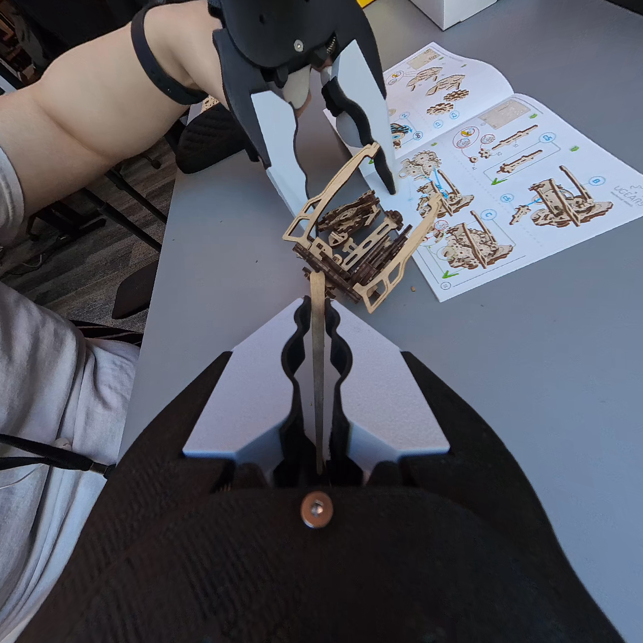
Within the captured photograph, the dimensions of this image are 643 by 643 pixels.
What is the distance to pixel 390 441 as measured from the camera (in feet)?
0.216

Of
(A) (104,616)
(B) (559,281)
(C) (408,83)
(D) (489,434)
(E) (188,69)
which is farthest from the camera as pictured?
(C) (408,83)

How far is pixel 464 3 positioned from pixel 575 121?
21.7 cm

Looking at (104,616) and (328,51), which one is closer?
(104,616)

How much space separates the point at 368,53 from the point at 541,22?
216 mm

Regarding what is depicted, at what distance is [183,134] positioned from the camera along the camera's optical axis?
1.387ft

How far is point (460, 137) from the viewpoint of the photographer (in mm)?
233

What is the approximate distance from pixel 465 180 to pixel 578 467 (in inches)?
7.92

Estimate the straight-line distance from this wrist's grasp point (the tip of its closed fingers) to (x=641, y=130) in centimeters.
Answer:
24.5

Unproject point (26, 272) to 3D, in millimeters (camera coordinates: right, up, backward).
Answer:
(-2578, 428, -2356)

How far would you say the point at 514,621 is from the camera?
3.8cm

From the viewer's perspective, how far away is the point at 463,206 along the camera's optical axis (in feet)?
0.679

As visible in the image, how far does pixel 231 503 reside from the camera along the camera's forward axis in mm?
51

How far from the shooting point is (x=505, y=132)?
0.713 feet

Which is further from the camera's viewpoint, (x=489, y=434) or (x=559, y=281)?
(x=559, y=281)

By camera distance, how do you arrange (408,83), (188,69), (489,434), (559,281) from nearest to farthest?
(489,434) → (559,281) → (188,69) → (408,83)

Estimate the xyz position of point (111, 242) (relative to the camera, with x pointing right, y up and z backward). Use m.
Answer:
(-1.581, 0.595, -2.026)

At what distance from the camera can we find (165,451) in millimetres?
64

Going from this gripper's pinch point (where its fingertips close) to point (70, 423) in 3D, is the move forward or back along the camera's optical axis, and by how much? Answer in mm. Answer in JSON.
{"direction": "forward", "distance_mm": 140}

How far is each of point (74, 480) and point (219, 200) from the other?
34.1 centimetres

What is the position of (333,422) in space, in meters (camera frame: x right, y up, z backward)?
(0.004, -0.030, -0.079)

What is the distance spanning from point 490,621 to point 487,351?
0.481 feet

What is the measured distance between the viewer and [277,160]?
0.187 metres

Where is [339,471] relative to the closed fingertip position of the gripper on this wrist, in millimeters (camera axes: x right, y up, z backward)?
(13, -105, -12)

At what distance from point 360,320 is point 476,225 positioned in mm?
146

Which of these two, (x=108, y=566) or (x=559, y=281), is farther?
(x=559, y=281)

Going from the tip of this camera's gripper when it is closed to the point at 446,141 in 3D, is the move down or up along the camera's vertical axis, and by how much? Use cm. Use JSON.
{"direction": "up", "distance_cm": 14.5}
